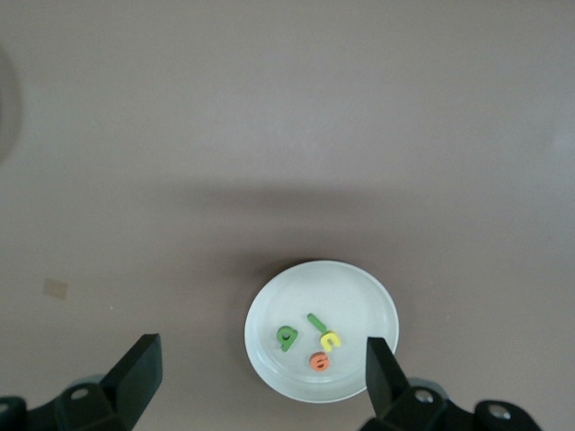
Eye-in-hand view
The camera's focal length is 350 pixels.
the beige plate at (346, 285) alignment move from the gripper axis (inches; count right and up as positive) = [+3.5, -2.6]
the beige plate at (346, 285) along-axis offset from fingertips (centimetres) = 28.7
